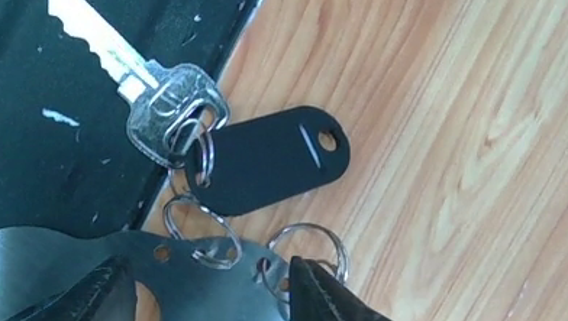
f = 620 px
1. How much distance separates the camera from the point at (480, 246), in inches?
Its depth is about 7.6 in.
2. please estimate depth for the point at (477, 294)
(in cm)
Approximately 19.6 cm.
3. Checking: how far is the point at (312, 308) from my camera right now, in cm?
Roughly 12.0 cm.
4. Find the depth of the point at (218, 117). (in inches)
That's 6.2 in.
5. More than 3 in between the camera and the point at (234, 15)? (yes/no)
yes
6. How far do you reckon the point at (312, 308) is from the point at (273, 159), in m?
Somewhere around 0.051 m.
